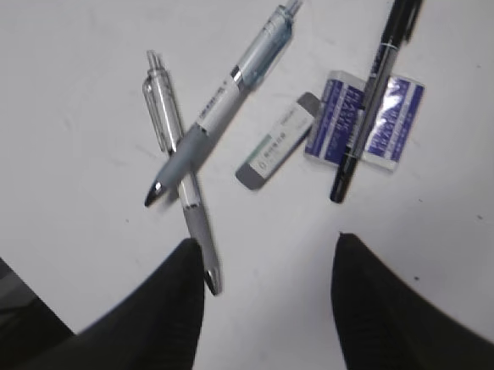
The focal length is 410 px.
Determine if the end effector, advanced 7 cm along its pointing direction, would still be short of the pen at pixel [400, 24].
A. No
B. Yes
B. Yes
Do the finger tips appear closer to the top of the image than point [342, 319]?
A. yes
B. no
A. yes
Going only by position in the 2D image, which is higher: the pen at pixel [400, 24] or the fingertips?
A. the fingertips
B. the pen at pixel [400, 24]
B. the pen at pixel [400, 24]
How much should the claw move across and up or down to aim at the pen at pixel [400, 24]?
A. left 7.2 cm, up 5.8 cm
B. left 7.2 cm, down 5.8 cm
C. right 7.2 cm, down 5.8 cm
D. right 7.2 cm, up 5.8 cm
D. right 7.2 cm, up 5.8 cm
